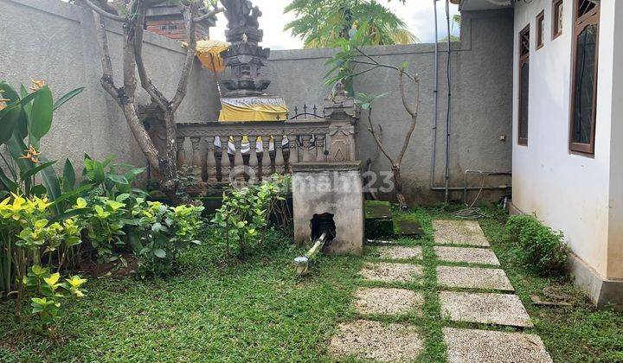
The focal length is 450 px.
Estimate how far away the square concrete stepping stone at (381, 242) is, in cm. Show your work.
Endpoints: (366, 241), (396, 243)
Real size ≈ 32.9 cm
Size in the image = √((396 - 366)² + (243 - 241)²) = 30 px
Depth = focal length × real size / size in the image = 450 × 32.9 / 30 = 493.5 cm
